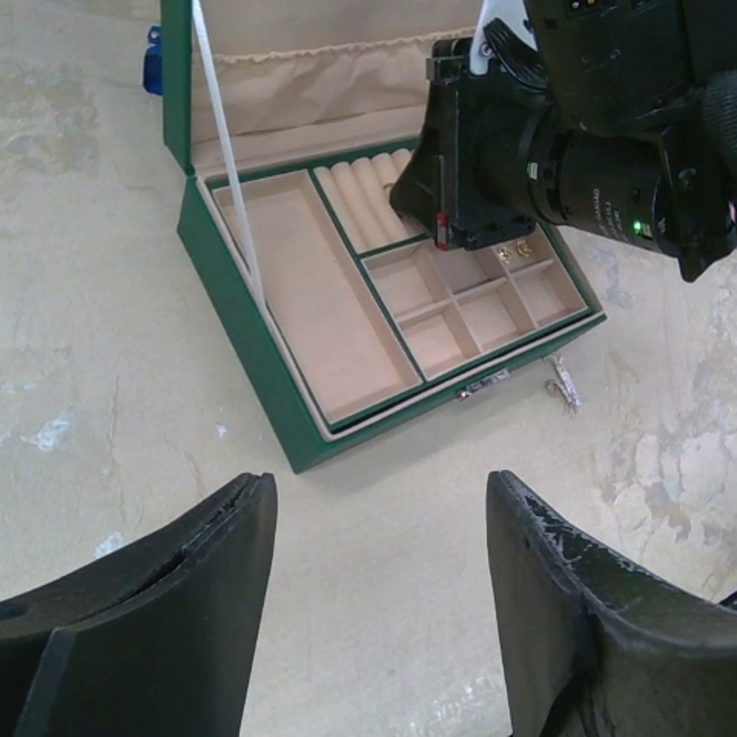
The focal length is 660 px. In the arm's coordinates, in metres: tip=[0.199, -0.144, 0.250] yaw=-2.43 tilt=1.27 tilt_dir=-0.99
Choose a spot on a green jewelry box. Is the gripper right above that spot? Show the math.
Green jewelry box: pixel (396, 323)
Spot straight below the gripper: (223, 586)
Offset right in the image ≈ 0.074 m
Offset up in the image ≈ 0.144 m
Image right, in the arm's axes = (cos(yaw), sin(yaw)) = (cos(-2.43), sin(-2.43)) = (-0.757, -0.653)
Image up, in the arm's axes = (-sin(yaw), cos(yaw)) = (0.653, -0.757)
Move = offset right × image right + offset up × image up = 0.074 × (-0.757, -0.653) + 0.144 × (0.653, -0.757) = (0.038, -0.157) m
New position = tip + move = (0.199, -0.144) + (0.038, -0.157) = (0.237, -0.301) m
Distance to move = √(0.038² + (-0.157)²) = 0.162 m
Lined up (within 0.02 m)? 0.162 ≥ 0.02, so no
